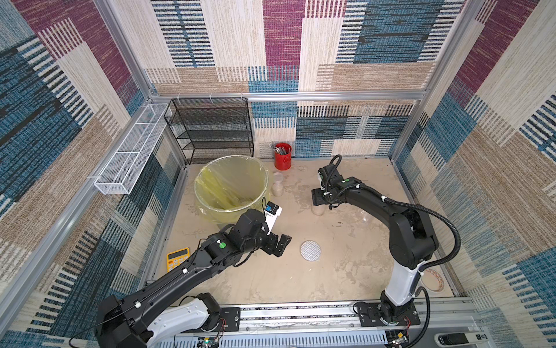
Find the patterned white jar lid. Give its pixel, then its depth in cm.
(310, 250), 89.3 cm
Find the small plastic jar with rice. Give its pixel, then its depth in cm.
(277, 189), 104.2 cm
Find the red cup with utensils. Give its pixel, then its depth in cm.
(282, 151), 105.8 cm
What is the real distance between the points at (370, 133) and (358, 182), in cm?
58.6
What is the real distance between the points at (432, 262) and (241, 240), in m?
0.456
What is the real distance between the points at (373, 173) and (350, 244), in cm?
43.1
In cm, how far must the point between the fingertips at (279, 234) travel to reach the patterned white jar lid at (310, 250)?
20.9
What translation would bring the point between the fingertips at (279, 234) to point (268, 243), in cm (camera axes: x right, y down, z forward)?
-3.4, 0.5, -9.8
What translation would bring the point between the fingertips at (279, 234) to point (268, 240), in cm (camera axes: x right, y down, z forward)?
-3.5, -0.5, -9.9
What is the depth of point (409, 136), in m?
1.126
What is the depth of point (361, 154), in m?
1.267
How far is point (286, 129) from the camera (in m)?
1.128
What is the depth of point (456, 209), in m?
0.835
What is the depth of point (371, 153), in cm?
126.1
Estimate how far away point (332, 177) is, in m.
0.751
